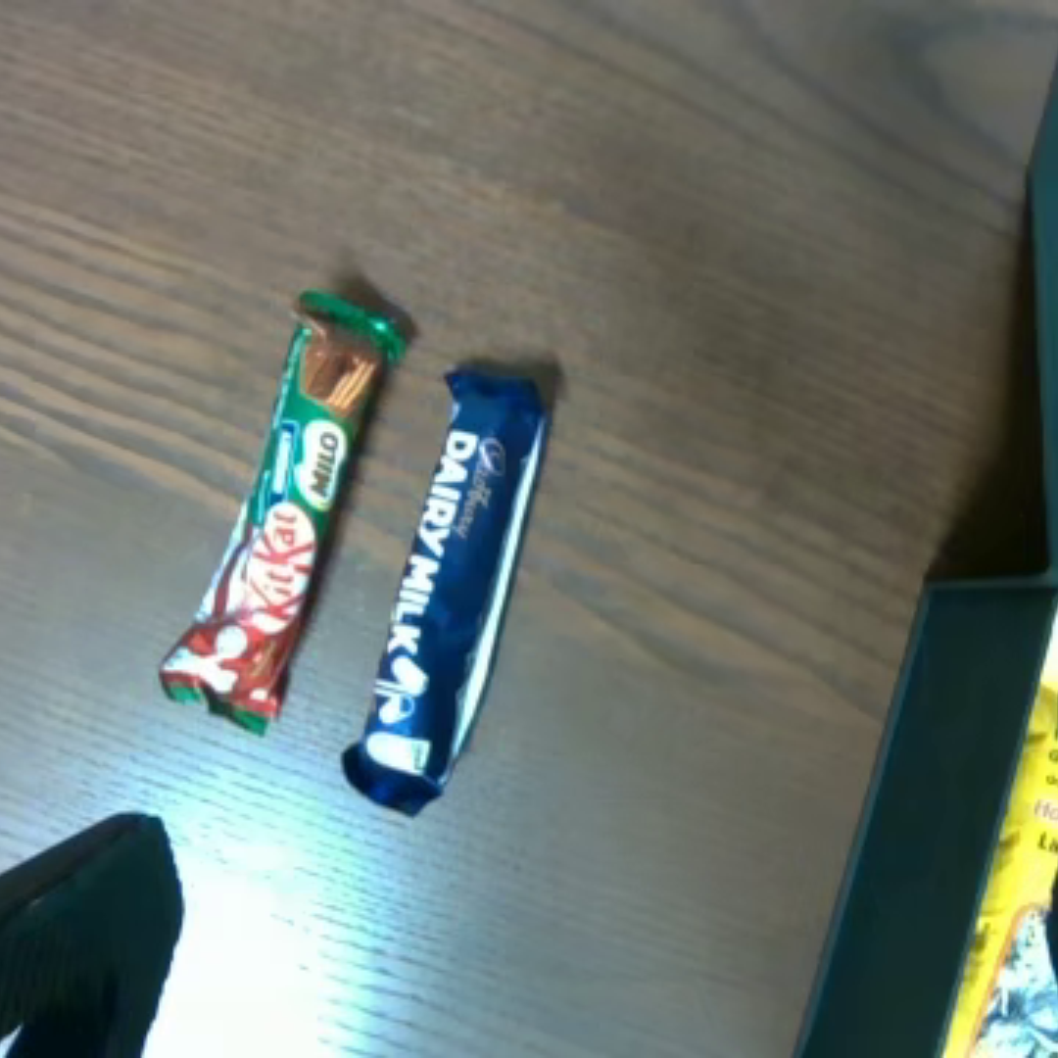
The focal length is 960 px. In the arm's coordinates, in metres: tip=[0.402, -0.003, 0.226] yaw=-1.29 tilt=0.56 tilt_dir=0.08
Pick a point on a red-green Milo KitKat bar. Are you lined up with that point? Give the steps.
Red-green Milo KitKat bar: pixel (224, 665)
Going straight down, the gripper lands at: (518, 689)
Error right in the image ≈ -0.092 m
Error up in the image ≈ 0.009 m
Image right, in the arm's axes = (cos(yaw), sin(yaw)) = (cos(-1.29), sin(-1.29)) = (0.277, -0.961)
Image up, in the arm's axes = (-sin(yaw), cos(yaw)) = (0.961, 0.277)
Move = error right × image right + error up × image up = -0.092 × (0.277, -0.961) + 0.009 × (0.961, 0.277) = (-0.017, 0.091) m
Goal = tip + move = (0.402, -0.003) + (-0.017, 0.091) = (0.385, 0.088) m
Distance to move = √((-0.017)² + 0.091²) = 0.093 m
Lined up (within 0.02 m)? 0.093 ≥ 0.02, so no
